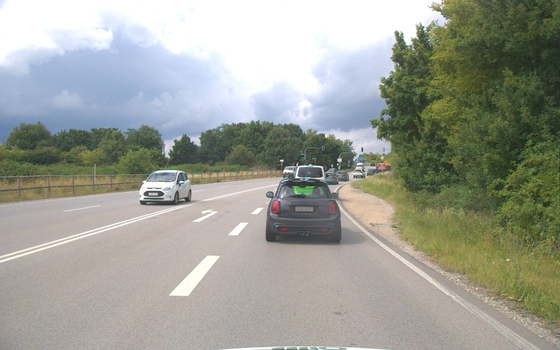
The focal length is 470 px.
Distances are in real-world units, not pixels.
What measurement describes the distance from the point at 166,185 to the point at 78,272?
51.4 feet

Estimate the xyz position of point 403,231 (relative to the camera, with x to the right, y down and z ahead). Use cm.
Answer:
(329, 156, 1300)

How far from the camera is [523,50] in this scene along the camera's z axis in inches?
484

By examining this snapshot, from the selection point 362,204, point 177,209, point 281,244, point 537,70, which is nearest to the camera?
point 281,244

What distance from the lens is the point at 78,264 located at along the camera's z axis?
776cm

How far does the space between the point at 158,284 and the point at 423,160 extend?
19746 mm

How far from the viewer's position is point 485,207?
554 inches

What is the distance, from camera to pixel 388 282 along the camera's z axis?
665 centimetres

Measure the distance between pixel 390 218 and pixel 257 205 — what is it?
22.0 ft

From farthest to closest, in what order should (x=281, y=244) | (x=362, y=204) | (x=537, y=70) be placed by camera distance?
(x=362, y=204) → (x=537, y=70) → (x=281, y=244)

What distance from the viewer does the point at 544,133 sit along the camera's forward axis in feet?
36.5

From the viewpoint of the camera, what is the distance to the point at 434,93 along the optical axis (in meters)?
22.8

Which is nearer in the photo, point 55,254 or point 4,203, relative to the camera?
point 55,254

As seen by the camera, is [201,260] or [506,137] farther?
[506,137]

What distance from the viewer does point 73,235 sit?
1141 centimetres

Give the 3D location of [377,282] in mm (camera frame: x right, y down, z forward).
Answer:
(1314, 1489, 6676)

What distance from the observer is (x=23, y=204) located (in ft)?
69.0

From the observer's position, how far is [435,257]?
8.90m

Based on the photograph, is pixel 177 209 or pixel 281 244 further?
pixel 177 209

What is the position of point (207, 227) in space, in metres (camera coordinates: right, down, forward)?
(-2.21, 1.49, 13.42)

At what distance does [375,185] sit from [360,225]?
3542 centimetres

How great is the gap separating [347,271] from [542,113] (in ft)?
24.0

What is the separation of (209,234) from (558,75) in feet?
32.5
